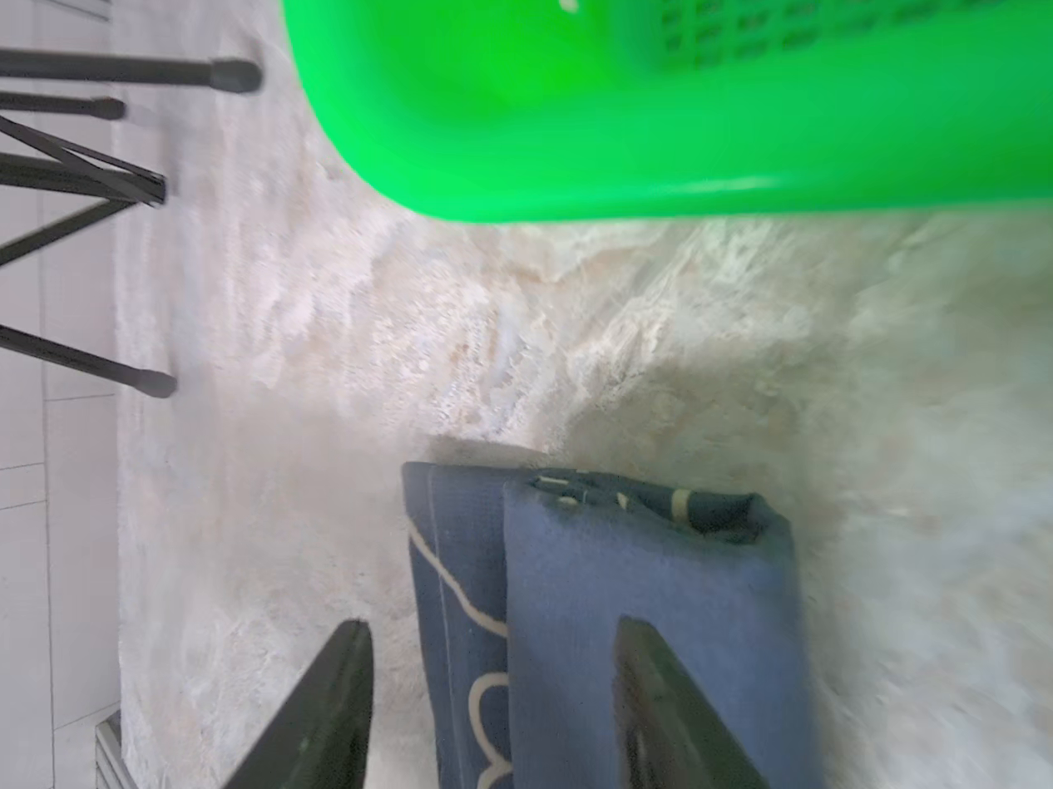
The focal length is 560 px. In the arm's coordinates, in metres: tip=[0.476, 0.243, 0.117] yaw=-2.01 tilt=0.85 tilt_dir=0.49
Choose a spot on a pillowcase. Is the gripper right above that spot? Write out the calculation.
Pillowcase: pixel (651, 575)
Where the gripper would land: (694, 516)
Error right in the picture ≈ -0.006 m
Error up in the picture ≈ -0.013 m
Picture right, in the arm's axes = (cos(yaw), sin(yaw)) = (cos(-2.01), sin(-2.01)) = (-0.425, -0.905)
Picture up, in the arm's axes = (-sin(yaw), cos(yaw)) = (0.905, -0.425)
Move = error right · picture right + error up · picture up = -0.006 · (-0.425, -0.905) + (-0.013) · (0.905, -0.425) = (-0.009, 0.011) m
Target = tip + move = (0.476, 0.243) + (-0.009, 0.011) = (0.467, 0.254) m
Length of the move = √((-0.009)² + 0.011²) = 0.014 m
Lined up (within 0.02 m)? 0.014 < 0.02, so yes
